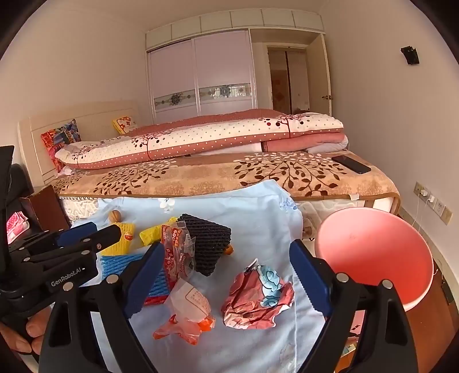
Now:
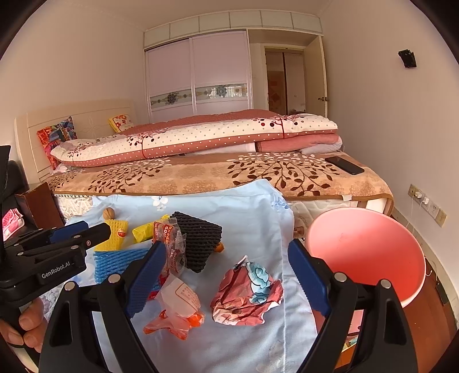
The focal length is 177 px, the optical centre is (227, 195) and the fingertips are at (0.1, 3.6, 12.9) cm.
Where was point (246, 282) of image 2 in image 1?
[258, 286]
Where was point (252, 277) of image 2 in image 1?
[263, 281]
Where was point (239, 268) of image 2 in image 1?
[250, 271]
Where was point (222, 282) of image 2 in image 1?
[232, 285]
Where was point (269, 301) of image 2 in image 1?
[280, 305]
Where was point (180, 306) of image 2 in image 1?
[190, 310]
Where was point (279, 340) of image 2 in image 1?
[290, 343]
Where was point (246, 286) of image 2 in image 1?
[257, 289]
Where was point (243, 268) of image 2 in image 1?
[254, 272]
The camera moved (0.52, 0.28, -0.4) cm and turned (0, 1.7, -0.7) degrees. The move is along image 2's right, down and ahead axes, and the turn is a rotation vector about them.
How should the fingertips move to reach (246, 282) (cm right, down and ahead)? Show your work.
Match in image 1: (258, 286)
Lens distortion: too large to triangulate
Depth by eye ≈ 16.9 cm
Right of the camera ≈ 2.0 cm
Down from the camera ≈ 9.2 cm
From the fingertips = (right, down, depth) − fingertips = (2.0, 9.2, 16.9) − (0.1, 3.6, 12.9) = (1.9, 5.6, 4.0) cm
Would closing now pinch that exact spot? no
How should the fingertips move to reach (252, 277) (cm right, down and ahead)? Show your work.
Match in image 1: (263, 281)
Lens distortion: too large to triangulate
Depth by eye ≈ 17.3 cm
Right of the camera ≈ 2.6 cm
Down from the camera ≈ 8.8 cm
From the fingertips = (right, down, depth) − fingertips = (2.6, 8.8, 17.3) − (0.1, 3.6, 12.9) = (2.5, 5.2, 4.4) cm
Would closing now pinch that exact spot? no
